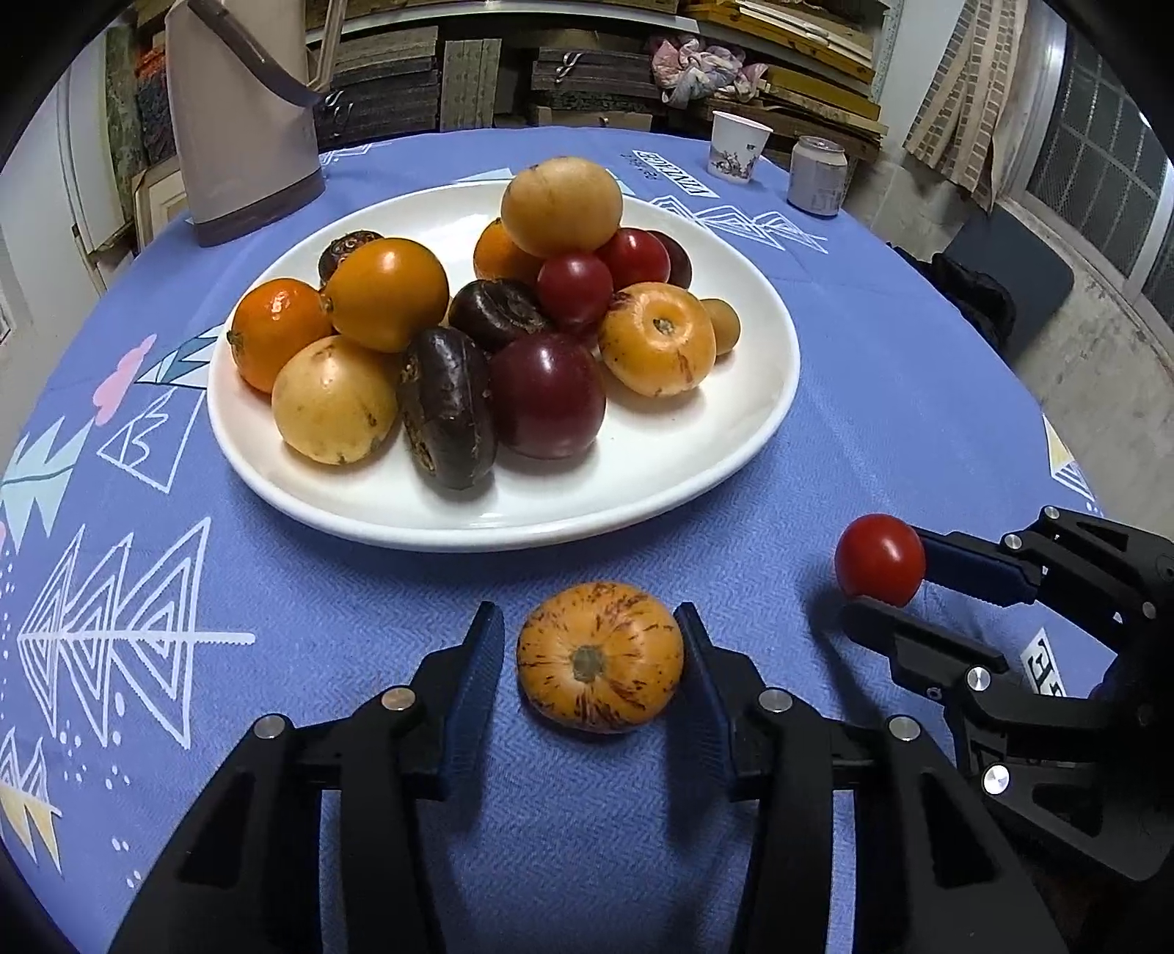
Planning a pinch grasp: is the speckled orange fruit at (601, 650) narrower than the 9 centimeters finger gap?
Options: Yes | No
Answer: Yes
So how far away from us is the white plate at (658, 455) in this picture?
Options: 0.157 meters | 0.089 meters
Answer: 0.157 meters
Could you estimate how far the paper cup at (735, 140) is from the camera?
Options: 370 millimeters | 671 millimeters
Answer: 370 millimeters
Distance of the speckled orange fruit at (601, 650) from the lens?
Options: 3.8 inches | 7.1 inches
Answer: 3.8 inches
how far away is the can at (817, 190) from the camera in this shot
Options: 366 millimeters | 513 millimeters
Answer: 366 millimeters
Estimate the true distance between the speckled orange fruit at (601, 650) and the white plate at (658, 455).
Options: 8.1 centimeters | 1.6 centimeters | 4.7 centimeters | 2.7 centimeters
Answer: 8.1 centimeters
